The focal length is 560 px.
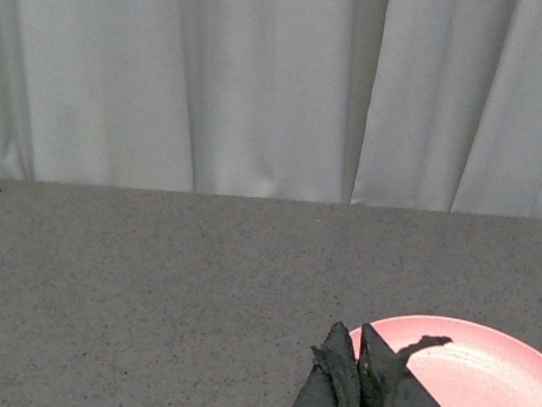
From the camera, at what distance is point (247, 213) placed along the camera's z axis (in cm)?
69.4

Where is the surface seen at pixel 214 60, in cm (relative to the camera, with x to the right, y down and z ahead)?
(-6.4, -16.2, 65.2)

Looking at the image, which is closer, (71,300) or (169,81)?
(71,300)

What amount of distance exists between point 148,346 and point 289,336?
0.414 ft

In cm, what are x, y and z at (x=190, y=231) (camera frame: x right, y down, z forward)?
(-9.3, 3.3, 65.4)

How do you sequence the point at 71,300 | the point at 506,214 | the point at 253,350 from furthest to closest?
the point at 506,214, the point at 71,300, the point at 253,350

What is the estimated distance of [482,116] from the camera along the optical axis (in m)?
0.630

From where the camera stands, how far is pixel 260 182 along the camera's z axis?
0.724 metres

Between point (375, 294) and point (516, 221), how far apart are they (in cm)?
25.9

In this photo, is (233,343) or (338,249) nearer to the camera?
(233,343)

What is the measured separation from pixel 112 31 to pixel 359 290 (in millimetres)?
394

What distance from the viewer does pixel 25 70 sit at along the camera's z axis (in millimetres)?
677

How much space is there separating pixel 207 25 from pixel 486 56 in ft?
1.019

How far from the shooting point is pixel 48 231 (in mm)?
646

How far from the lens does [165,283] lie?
1.867ft

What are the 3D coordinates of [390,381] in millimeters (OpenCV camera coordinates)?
(18, 26, 80)

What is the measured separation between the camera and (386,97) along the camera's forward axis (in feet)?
2.080

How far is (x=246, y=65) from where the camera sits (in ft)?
2.127

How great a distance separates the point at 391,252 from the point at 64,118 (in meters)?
0.429

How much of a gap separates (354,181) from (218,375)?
339 millimetres

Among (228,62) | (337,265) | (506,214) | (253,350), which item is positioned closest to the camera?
(253,350)

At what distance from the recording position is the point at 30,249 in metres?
0.615

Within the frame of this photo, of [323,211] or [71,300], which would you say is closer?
[71,300]
